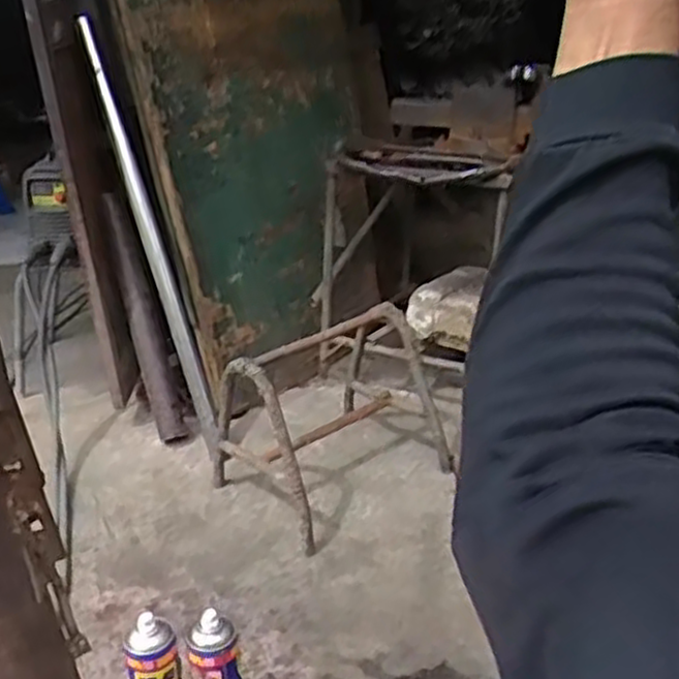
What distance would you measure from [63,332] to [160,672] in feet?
4.508

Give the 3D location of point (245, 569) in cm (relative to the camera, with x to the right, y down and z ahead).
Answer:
(-15.4, 37.8, 129.3)

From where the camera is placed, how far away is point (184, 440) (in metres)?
1.642

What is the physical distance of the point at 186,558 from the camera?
1.382 meters

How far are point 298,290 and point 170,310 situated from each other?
15.32 inches

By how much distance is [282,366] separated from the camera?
1823 millimetres

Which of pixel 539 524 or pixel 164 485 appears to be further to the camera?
pixel 164 485

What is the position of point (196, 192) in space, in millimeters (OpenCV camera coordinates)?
(-286, -294, 1588)

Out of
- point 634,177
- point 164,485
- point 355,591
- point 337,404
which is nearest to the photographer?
point 634,177

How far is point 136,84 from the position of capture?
4.916ft

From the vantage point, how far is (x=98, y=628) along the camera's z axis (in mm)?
1229

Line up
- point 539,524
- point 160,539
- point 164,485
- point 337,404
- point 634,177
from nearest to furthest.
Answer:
point 539,524 → point 634,177 → point 160,539 → point 164,485 → point 337,404

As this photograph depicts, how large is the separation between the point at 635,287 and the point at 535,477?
0.339 ft

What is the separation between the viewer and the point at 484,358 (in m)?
0.407

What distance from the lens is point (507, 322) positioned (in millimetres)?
399

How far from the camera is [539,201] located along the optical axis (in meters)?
0.391

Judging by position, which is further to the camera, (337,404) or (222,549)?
(337,404)

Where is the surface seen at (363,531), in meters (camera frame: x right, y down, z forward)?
(0.041, 0.334, 1.374)

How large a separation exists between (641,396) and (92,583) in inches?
44.89

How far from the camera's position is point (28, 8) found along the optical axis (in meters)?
1.355

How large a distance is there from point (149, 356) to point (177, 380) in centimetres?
7.8

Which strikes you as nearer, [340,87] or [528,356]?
[528,356]

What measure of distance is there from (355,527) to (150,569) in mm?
354
